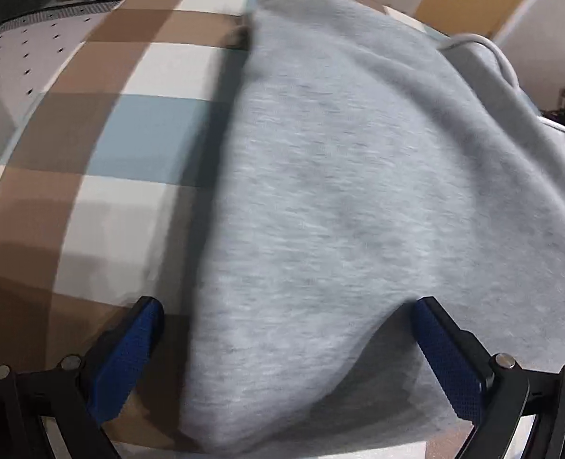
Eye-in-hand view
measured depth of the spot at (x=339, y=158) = 4 inches
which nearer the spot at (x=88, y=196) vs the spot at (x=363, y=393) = the spot at (x=363, y=393)
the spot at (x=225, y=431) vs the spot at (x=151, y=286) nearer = the spot at (x=225, y=431)
